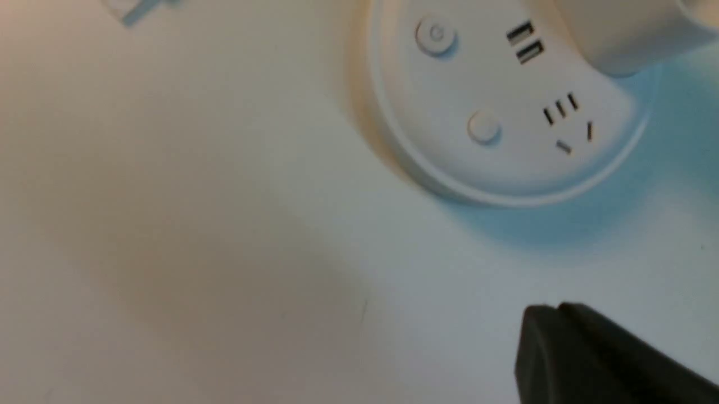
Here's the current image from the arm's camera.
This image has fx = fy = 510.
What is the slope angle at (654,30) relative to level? 90 degrees
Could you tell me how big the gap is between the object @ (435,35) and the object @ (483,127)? 1.1 in
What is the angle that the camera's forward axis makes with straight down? 8 degrees
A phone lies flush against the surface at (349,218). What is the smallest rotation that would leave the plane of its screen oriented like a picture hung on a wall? 90 degrees
